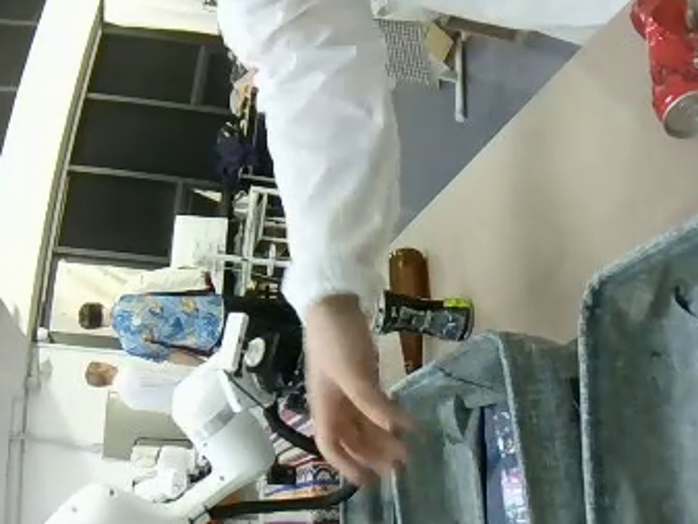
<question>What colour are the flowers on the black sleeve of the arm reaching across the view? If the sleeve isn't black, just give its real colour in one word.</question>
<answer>White</answer>
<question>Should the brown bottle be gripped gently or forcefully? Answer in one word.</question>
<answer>Gently</answer>
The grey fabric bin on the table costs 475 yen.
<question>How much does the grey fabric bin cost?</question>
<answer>The grey fabric bin costs 475 yen.</answer>
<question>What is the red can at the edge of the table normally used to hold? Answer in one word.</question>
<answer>Drink</answer>
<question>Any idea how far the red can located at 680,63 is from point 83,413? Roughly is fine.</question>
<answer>Estimated: 5753 mm.</answer>
